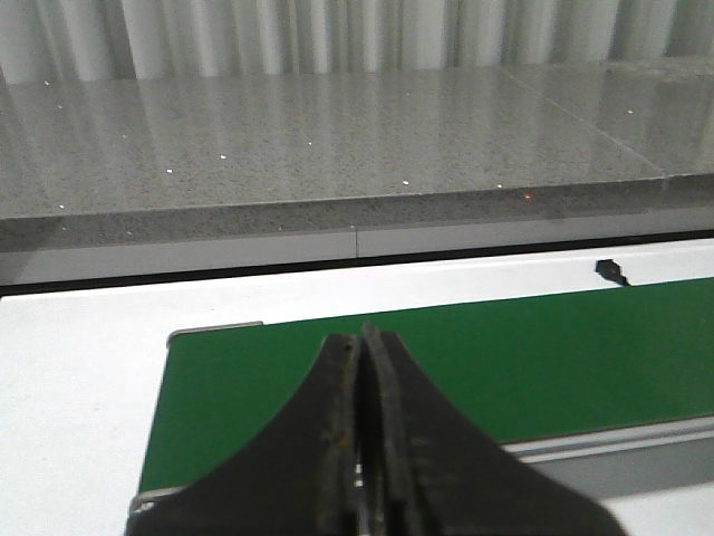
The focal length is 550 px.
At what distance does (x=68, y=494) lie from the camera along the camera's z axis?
41.0 centimetres

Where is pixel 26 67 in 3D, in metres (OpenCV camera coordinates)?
(-0.663, -0.351, 1.102)

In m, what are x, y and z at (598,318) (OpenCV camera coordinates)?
(0.203, 0.064, 0.466)

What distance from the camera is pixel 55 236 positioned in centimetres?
61.3

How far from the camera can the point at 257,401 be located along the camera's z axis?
1.298 ft

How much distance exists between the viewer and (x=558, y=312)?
475 millimetres

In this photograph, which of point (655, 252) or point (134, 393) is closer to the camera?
point (134, 393)

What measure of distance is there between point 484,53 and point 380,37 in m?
0.228

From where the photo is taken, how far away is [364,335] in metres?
0.122

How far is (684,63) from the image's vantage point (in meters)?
1.178

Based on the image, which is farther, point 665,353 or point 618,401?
point 665,353

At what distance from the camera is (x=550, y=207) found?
26.02 inches

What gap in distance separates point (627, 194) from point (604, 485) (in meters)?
0.388

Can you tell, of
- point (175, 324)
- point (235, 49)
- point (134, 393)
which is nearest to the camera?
point (134, 393)

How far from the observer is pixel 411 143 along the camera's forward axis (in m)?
0.775

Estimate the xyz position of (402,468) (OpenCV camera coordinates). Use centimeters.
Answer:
(0.6, 2.9, 7.1)

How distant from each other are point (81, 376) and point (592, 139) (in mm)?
695

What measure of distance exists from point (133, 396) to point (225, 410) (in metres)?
0.152

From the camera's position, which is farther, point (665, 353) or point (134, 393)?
point (134, 393)

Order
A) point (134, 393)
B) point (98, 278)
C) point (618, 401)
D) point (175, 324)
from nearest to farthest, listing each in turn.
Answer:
point (618, 401)
point (134, 393)
point (175, 324)
point (98, 278)

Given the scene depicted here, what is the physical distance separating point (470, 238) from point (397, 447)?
2.043 feet

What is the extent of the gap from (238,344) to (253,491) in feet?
1.313

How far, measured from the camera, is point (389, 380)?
9.6 centimetres
